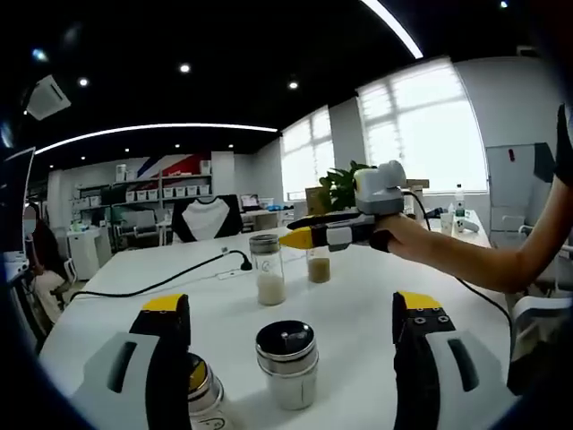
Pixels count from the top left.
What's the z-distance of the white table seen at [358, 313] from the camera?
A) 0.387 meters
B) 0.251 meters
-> B) 0.251 meters
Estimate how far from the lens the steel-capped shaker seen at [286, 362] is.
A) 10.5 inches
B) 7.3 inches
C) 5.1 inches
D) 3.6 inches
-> D) 3.6 inches
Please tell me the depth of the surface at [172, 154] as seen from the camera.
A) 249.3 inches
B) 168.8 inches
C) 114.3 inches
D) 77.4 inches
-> B) 168.8 inches
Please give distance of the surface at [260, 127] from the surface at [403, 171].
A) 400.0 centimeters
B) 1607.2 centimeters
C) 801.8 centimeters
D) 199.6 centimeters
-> A) 400.0 centimeters
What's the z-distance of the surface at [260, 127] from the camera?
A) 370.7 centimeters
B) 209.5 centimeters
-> A) 370.7 centimeters
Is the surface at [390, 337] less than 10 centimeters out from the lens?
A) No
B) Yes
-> A) No
